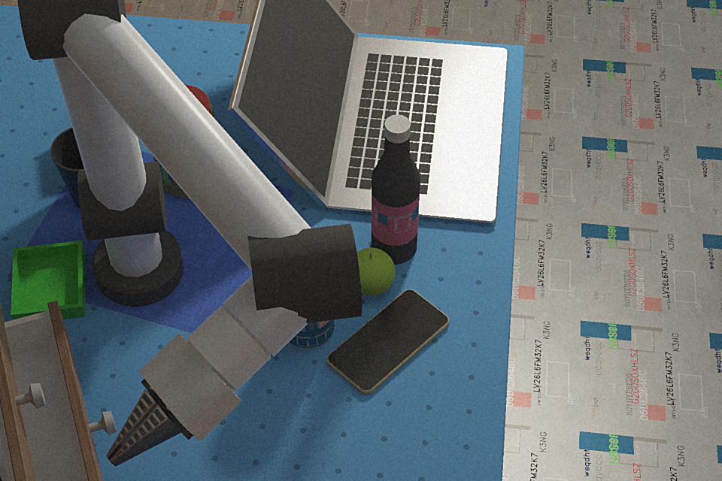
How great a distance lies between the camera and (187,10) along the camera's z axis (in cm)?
306.1

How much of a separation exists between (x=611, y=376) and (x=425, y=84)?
2.833ft

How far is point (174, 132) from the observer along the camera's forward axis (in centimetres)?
114.4

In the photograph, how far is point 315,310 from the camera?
1.10 metres

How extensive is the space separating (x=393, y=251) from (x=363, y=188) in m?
0.13

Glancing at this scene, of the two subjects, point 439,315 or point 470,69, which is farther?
point 470,69

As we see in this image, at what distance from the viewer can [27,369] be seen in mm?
1491

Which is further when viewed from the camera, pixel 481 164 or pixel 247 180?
pixel 481 164

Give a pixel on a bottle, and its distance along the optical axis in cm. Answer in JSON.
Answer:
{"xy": [395, 194], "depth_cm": 150.4}

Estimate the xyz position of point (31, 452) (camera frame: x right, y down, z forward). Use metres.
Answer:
(-0.376, 0.242, 1.421)

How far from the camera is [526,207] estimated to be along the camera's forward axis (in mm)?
2663

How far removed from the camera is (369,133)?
1.74 metres

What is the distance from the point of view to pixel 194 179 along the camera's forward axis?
1.14m

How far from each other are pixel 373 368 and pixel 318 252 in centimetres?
44.1

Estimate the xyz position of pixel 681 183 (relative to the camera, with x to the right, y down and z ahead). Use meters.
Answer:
(0.695, -0.123, 2.704)

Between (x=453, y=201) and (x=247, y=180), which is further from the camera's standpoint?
(x=453, y=201)

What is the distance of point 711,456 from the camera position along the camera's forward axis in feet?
7.51

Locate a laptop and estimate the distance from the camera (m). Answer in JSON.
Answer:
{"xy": [347, 101], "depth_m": 1.780}

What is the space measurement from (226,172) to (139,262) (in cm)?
44.6
